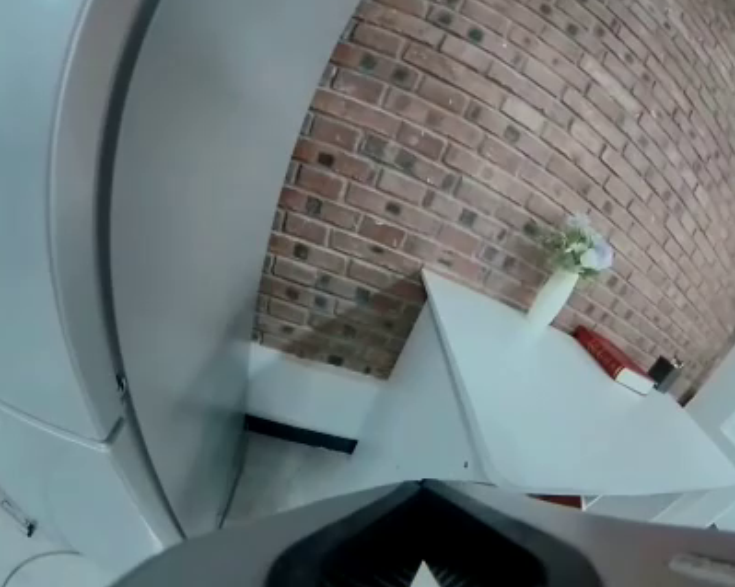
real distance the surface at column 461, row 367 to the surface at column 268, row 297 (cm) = 61
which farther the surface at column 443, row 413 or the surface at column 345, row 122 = surface at column 345, row 122
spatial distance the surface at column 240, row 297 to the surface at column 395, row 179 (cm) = 44
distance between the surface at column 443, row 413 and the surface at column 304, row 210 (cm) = 57
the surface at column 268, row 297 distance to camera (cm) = 79
